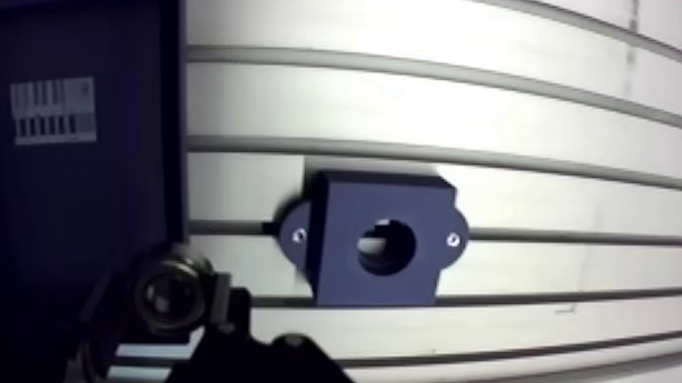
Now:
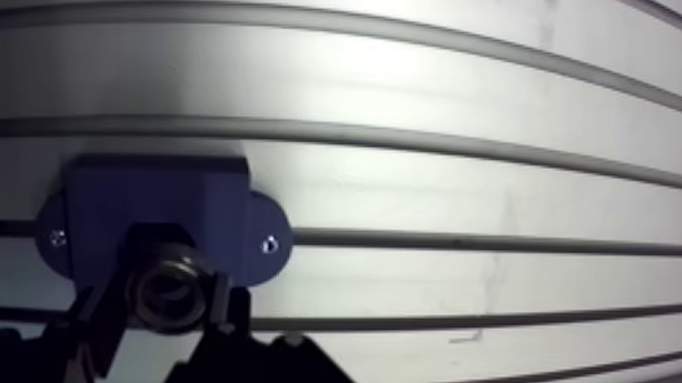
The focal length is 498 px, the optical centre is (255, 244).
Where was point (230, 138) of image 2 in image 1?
[426, 161]
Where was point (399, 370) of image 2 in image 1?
[519, 336]
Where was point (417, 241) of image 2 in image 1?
[538, 237]
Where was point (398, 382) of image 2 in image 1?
[517, 346]
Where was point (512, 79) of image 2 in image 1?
[602, 120]
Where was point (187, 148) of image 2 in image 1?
[400, 168]
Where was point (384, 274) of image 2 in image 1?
[517, 260]
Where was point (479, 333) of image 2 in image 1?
[574, 306]
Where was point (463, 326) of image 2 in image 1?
[564, 301]
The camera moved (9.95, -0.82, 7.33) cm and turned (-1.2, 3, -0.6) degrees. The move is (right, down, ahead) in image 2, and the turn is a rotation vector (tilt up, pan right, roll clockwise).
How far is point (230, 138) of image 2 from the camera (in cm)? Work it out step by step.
Same point in image 1: (426, 161)
Lens distortion: too large to triangulate
Depth ≈ 21.0 cm
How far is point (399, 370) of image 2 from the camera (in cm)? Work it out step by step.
Same point in image 1: (519, 336)
Lens distortion: too large to triangulate
Depth ≈ 27.3 cm
